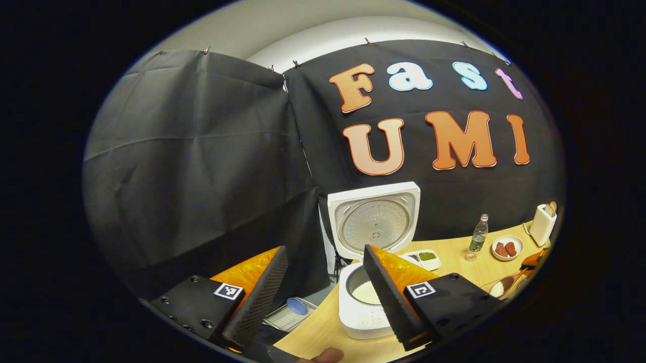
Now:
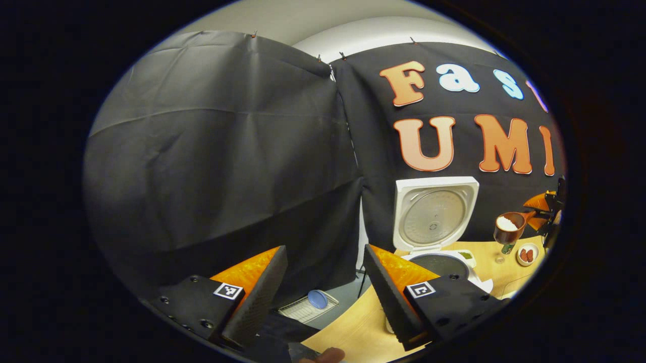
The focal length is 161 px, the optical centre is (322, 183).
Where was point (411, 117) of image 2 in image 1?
[359, 123]
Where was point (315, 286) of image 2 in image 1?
[291, 294]
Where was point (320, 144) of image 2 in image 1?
[268, 159]
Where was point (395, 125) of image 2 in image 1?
[344, 132]
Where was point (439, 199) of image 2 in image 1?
[375, 209]
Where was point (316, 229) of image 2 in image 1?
[275, 241]
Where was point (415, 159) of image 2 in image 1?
[365, 164]
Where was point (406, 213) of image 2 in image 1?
[342, 225]
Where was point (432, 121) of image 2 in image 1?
[380, 124]
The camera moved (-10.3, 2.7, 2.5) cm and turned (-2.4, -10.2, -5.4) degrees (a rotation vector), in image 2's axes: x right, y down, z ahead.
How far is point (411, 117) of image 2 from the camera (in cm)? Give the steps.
In image 1: (359, 123)
Lens distortion: too large to triangulate
Depth by eye ≈ 69.3 cm
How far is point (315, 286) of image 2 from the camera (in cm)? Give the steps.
In image 1: (291, 294)
Lens distortion: too large to triangulate
Depth by eye ≈ 101.2 cm
